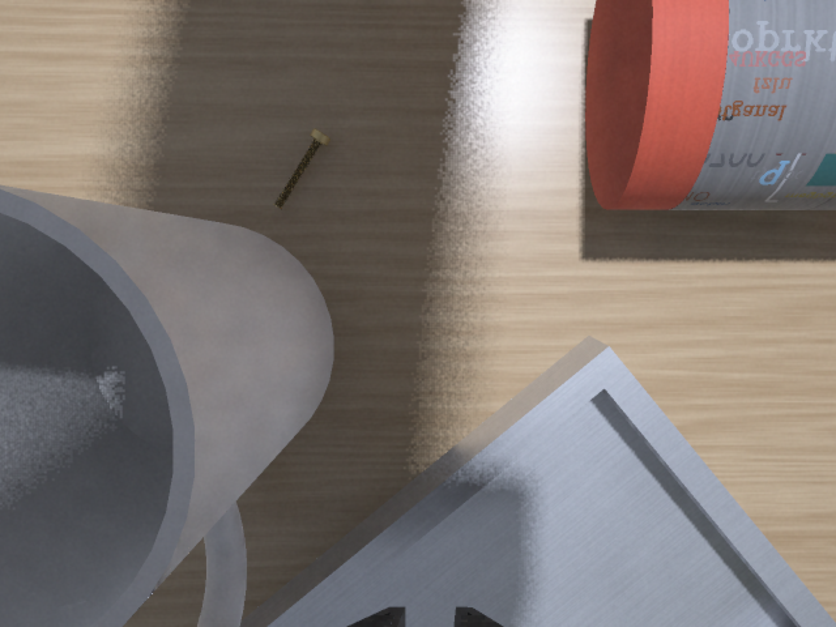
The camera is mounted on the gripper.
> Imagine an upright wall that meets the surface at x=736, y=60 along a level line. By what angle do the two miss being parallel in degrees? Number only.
81
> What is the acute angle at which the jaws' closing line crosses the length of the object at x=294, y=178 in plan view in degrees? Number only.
57
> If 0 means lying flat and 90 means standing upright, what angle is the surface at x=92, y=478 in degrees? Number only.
90
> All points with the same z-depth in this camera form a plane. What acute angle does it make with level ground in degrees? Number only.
5
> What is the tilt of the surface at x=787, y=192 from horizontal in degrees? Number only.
67
